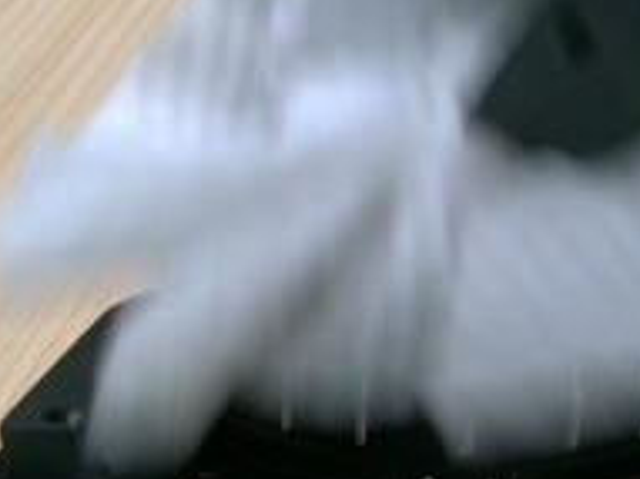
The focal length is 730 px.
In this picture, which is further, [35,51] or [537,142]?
[35,51]

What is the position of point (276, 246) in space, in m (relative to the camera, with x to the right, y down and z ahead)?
(-0.004, 0.001, 0.065)

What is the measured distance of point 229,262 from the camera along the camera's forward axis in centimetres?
6.5

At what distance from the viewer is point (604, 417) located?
0.07 metres

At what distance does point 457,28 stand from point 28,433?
52 mm

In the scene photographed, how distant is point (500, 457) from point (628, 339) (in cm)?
1.7

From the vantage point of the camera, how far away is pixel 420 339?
0.218 feet

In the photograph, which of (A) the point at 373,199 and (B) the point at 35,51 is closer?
(A) the point at 373,199

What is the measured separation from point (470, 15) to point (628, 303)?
31mm

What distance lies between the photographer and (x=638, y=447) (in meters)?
0.07

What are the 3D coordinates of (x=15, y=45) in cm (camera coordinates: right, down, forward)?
(-7.6, -4.9, 19.1)

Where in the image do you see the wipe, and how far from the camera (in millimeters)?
(420, 219), 65 millimeters

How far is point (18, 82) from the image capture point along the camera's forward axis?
18.2cm

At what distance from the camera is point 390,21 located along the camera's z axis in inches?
2.78

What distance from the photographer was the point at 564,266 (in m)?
0.07

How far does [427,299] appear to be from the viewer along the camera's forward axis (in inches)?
2.58

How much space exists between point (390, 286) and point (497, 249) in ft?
0.03
